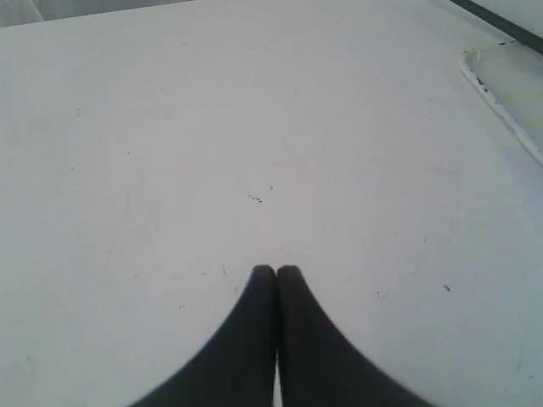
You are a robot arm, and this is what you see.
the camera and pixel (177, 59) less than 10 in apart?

no

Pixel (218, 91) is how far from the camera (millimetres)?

~461 mm

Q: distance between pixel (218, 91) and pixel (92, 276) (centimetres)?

~24.6 cm

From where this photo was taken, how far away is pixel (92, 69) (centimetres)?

~55.2 cm

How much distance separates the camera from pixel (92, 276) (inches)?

~11.6 in

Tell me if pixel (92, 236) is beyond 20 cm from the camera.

yes

